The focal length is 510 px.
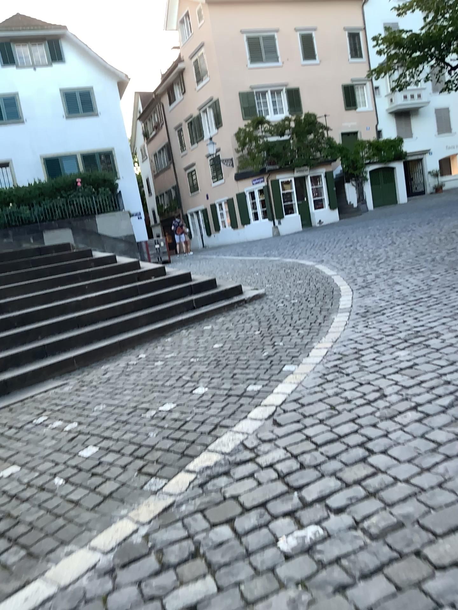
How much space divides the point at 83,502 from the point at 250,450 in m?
0.91

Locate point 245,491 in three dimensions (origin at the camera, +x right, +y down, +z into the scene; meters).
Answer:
(0.08, 0.91, 2.41)

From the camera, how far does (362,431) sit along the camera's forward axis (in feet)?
9.04

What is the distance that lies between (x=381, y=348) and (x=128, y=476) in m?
2.30

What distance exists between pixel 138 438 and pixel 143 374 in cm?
147

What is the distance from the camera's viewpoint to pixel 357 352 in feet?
13.5

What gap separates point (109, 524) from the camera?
235 centimetres

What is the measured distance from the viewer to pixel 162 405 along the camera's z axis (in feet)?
12.3

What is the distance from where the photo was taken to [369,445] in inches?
102

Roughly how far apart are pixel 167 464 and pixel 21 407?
1.92 m

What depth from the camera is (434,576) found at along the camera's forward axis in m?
1.65

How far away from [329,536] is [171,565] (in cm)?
63

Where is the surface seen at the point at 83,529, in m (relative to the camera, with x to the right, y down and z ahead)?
(-0.66, 1.06, 2.34)

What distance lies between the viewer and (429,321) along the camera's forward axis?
4.52m

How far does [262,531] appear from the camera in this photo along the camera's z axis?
2.08 m

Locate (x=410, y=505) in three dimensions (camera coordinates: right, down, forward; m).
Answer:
(0.73, 0.83, 2.03)

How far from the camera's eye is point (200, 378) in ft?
13.9
